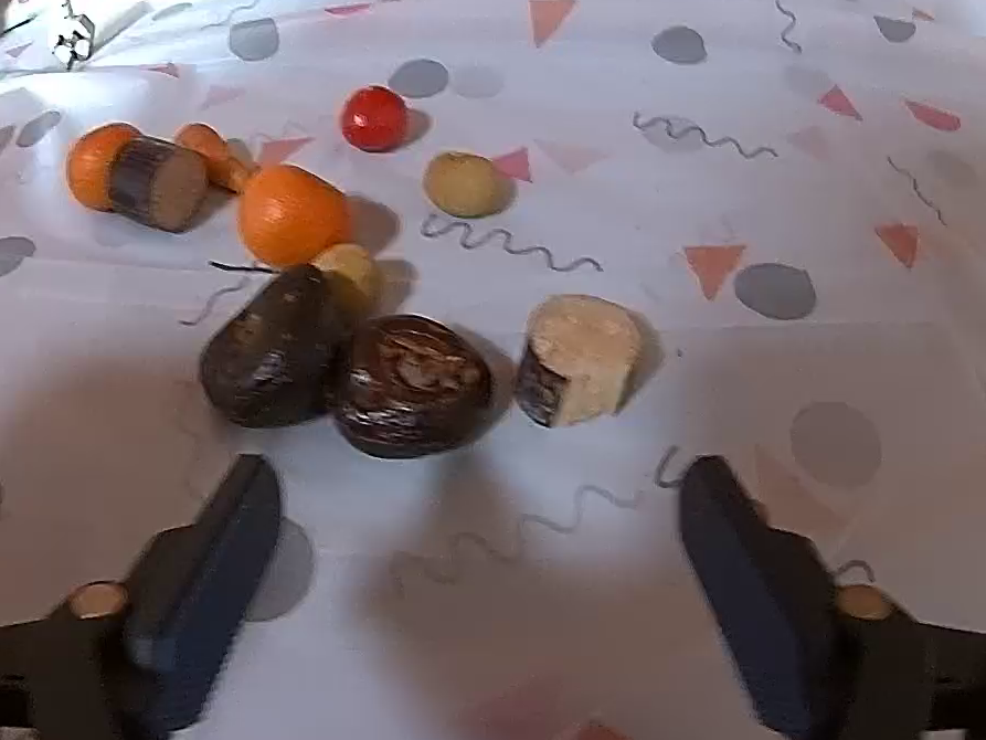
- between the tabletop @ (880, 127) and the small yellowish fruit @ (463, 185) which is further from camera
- The tabletop is further.
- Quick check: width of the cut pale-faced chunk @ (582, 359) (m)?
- The cut pale-faced chunk @ (582, 359): about 0.032 metres.
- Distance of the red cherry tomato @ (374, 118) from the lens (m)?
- 0.279 metres.
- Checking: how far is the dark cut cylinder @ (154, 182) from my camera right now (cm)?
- About 23.1 centimetres from the camera.
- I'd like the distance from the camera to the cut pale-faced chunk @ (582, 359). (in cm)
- Depth: 17.7 centimetres.
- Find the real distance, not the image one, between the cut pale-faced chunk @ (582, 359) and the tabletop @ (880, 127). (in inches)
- About 9.3 inches.
